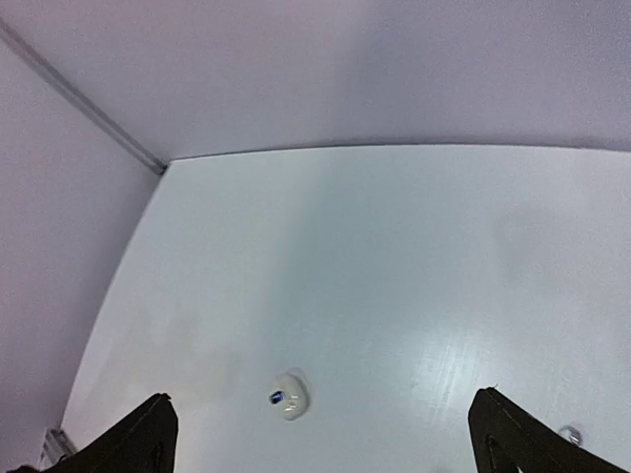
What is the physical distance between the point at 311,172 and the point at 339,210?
10.4cm

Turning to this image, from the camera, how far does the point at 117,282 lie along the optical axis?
74.2 centimetres

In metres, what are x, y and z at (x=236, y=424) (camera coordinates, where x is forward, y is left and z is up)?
(0.433, 0.108, -0.254)

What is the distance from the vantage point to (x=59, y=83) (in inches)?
23.79

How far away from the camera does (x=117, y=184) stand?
766mm

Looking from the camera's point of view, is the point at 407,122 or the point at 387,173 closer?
the point at 407,122

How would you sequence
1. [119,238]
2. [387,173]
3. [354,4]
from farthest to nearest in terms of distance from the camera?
[119,238]
[387,173]
[354,4]

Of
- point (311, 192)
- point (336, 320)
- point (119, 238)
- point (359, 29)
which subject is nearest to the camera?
point (359, 29)

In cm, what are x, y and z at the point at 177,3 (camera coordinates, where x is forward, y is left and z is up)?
(39.5, 19.0, 31.8)

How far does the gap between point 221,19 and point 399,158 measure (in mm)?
323

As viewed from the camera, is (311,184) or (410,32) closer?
(410,32)

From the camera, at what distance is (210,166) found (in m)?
0.76

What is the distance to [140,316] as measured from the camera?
638 millimetres

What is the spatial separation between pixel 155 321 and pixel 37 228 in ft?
1.13

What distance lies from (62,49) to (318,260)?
26.71 inches

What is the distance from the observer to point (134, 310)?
0.66 meters

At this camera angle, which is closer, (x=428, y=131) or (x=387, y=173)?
(x=428, y=131)

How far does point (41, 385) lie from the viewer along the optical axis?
0.60m

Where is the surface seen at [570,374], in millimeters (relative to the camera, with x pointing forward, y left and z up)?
(279, -256, -140)

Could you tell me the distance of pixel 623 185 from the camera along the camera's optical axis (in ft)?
1.08

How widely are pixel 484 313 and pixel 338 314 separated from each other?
179 millimetres

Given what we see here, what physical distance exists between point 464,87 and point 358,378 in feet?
1.21

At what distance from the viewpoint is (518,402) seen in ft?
0.97
